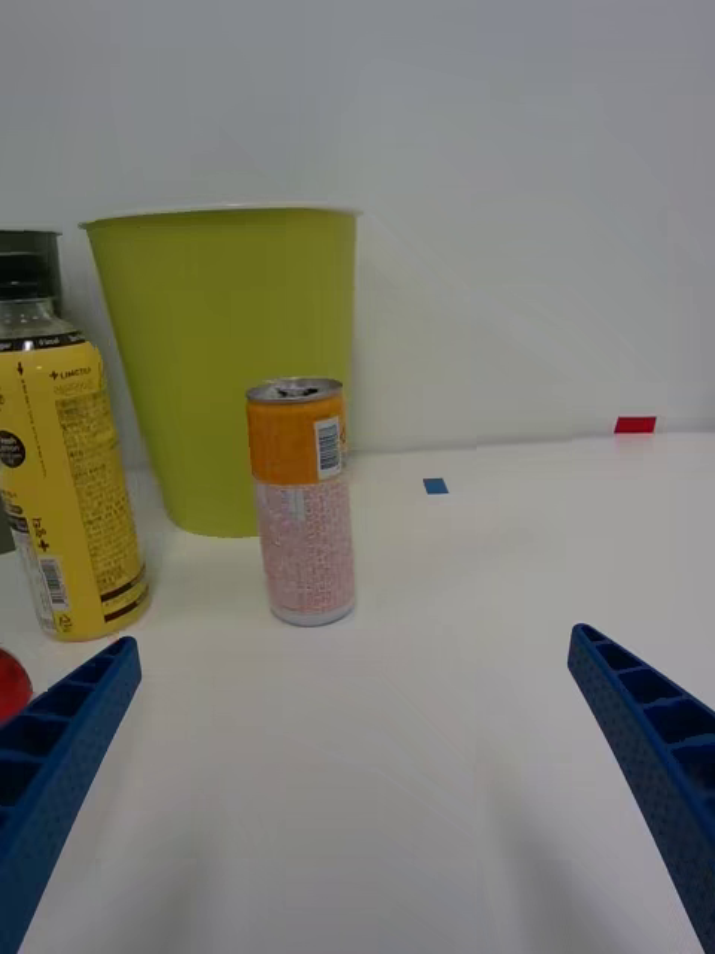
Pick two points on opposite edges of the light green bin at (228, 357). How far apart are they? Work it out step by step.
Physical size ≈ 22.7 cm
Edge pixels: (218, 210), (231, 537)
Size in pixels = √((231 - 218)² + (537 - 210)²) = 327 px
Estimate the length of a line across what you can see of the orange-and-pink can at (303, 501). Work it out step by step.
Physical size ≈ 4.9 cm
Edge pixels: (256, 505), (348, 499)
Size in pixels = √((348 - 256)² + (505 - 499)²) = 92 px
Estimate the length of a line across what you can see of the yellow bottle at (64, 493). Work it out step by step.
Physical size ≈ 18.2 cm
Edge pixels: (25, 304), (95, 638)
Size in pixels = √((95 - 25)² + (638 - 304)²) = 341 px
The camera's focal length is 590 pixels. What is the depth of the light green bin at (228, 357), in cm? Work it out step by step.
Distance = focal length · physical size / size in pixels = 590 · 22.7 / 327 = 41.0 cm
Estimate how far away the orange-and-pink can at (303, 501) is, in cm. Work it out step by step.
Distance = focal length · physical size / size in pixels = 590 · 4.9 / 92 = 31.4 cm
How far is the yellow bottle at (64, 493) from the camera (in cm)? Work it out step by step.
Distance = focal length · physical size / size in pixels = 590 · 18.2 / 341 = 31.5 cm
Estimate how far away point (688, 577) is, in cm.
36.2
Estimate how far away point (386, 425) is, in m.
0.61
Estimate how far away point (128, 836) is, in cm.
21.6
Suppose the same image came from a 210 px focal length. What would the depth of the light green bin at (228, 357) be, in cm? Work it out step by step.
Distance = focal length · physical size / size in pixels = 210 · 22.7 / 327 = 14.6 cm
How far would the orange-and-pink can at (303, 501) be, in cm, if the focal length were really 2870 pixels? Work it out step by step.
Distance = focal length · physical size / size in pixels = 2870 · 4.9 / 92 = 152.9 cm
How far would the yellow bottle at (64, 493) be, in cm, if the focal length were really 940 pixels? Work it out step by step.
Distance = focal length · physical size / size in pixels = 940 · 18.2 / 341 = 50.2 cm
